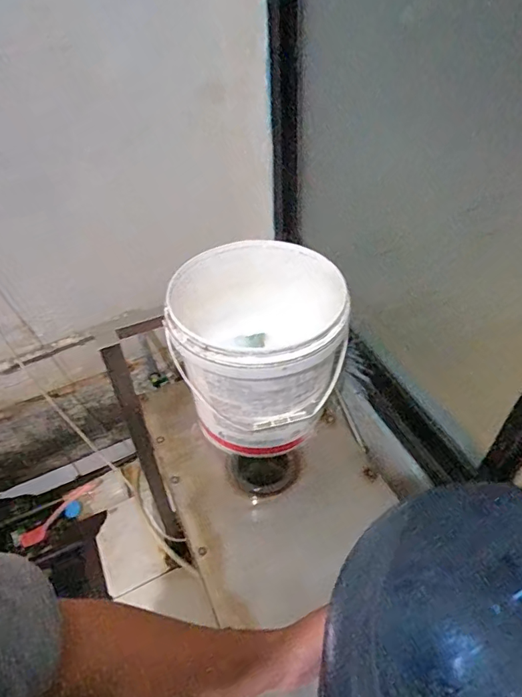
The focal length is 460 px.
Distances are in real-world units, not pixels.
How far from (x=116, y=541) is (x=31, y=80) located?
52.33 inches

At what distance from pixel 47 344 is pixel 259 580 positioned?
82.4 centimetres

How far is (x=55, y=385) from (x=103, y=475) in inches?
17.89

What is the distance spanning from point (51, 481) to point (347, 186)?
1.310 m

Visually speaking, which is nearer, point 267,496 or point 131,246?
point 267,496

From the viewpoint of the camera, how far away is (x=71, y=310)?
1187mm

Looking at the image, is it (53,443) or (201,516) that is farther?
(53,443)

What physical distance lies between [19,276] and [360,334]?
819mm

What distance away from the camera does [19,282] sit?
1.110m

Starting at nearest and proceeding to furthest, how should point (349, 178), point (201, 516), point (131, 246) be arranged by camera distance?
point (201, 516) → point (349, 178) → point (131, 246)

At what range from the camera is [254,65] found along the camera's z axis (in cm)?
105.6

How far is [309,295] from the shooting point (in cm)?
93.8

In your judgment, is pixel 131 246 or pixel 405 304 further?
pixel 131 246

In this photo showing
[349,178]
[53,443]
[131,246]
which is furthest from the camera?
[53,443]

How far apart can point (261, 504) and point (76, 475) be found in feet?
3.190

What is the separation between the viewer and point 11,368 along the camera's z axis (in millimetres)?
1214

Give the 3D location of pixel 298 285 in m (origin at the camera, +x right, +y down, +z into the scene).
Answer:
(0.076, -0.126, 0.920)

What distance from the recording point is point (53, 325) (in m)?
1.180

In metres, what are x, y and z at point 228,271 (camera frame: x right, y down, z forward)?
(-0.061, -0.147, 0.863)

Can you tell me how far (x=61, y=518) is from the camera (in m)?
1.568

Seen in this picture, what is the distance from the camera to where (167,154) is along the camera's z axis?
3.775 feet

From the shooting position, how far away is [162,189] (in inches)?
49.34

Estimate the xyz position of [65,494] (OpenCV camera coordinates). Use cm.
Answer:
(-68.4, 51.2, 160.8)
